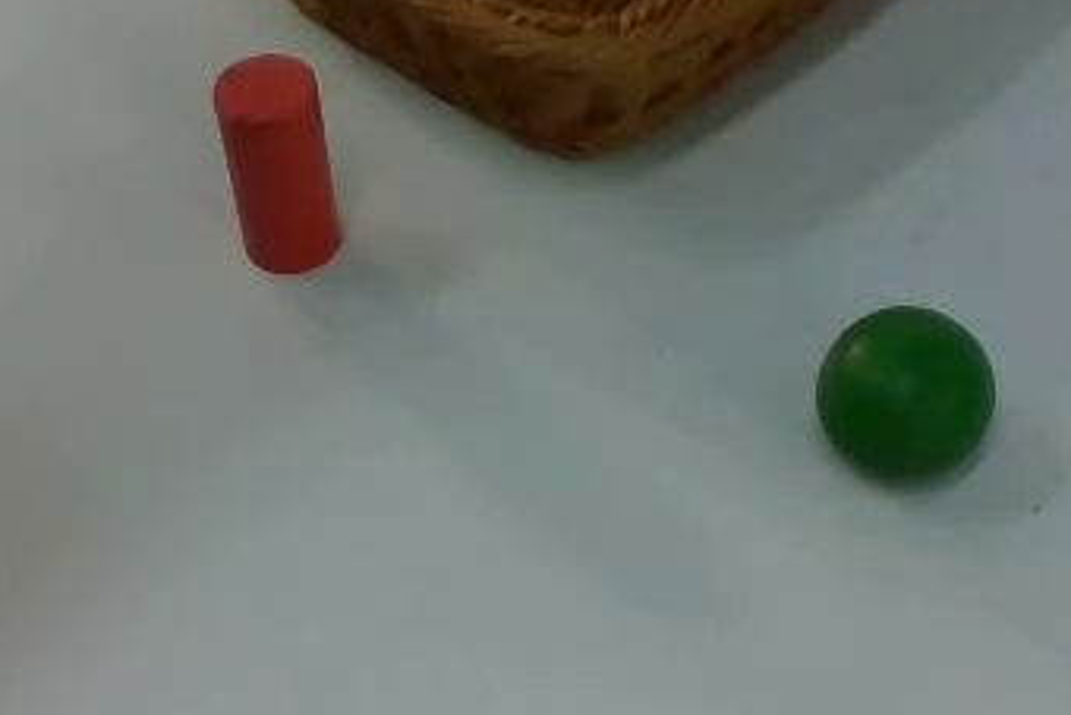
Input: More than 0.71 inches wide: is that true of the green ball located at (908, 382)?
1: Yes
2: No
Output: 1
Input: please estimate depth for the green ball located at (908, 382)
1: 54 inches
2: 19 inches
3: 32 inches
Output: 2
